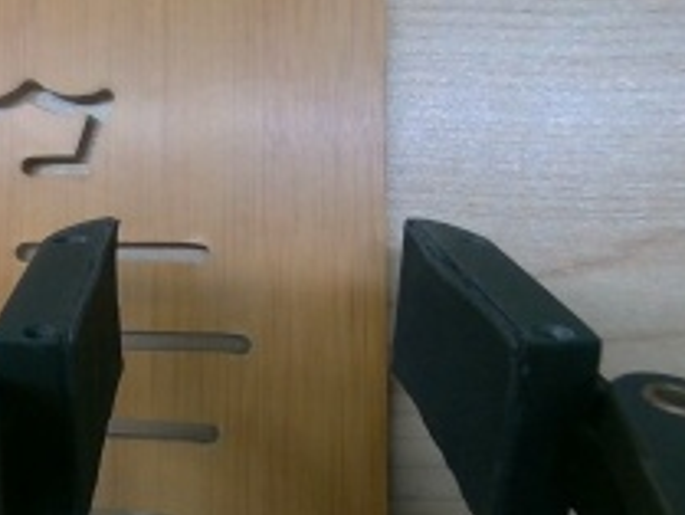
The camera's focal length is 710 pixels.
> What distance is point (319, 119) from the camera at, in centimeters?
Around 12.2 centimeters.
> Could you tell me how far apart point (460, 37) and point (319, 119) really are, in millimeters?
Around 27 millimeters.
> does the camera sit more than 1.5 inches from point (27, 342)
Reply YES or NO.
YES.
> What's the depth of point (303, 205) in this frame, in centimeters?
Around 12.2 centimeters.
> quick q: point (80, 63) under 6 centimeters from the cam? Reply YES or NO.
NO.
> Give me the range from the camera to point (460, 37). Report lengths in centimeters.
Around 12.4 centimeters.
